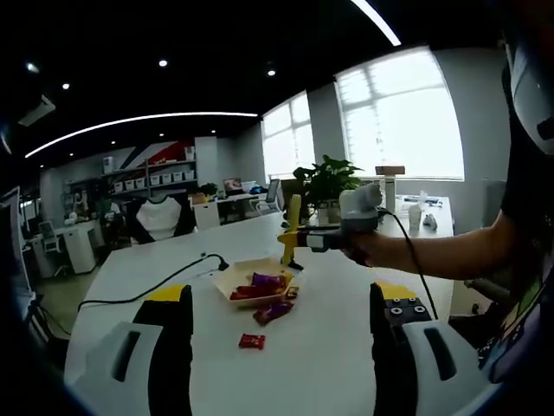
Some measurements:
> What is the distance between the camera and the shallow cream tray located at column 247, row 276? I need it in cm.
Estimated at 47.5 centimeters.
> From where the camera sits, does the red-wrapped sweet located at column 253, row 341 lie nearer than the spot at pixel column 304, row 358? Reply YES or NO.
NO
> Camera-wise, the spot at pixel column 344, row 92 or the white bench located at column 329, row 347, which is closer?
The closer one is the white bench located at column 329, row 347.
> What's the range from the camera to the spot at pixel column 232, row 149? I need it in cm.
The camera is 513.9 centimeters from the spot at pixel column 232, row 149.
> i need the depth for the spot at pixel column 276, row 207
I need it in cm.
Maybe 272.9 centimeters.
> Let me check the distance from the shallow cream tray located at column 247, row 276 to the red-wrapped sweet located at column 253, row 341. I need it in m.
0.245 meters or so.
